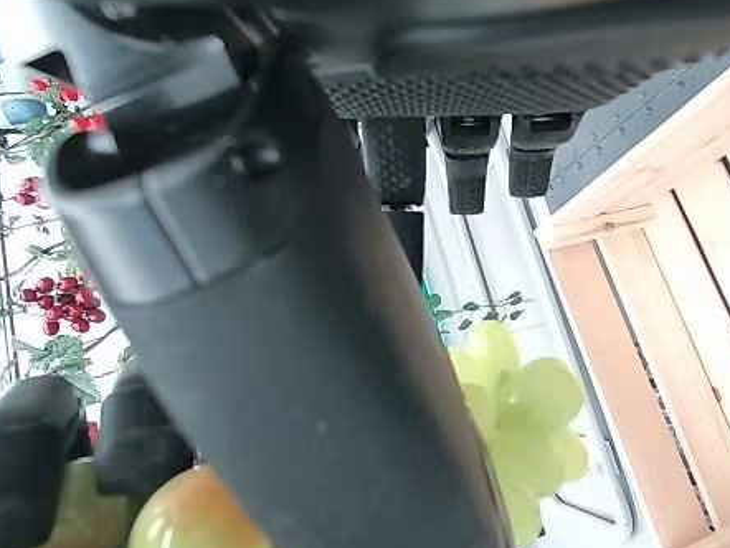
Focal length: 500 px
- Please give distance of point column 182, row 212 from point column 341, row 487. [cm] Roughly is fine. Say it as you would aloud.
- four centimetres
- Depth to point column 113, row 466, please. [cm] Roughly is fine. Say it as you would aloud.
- eleven centimetres
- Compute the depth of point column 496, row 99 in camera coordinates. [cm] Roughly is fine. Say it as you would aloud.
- eight centimetres
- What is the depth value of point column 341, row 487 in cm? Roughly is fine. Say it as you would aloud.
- seven centimetres
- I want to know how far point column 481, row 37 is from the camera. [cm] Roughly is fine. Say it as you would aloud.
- five centimetres
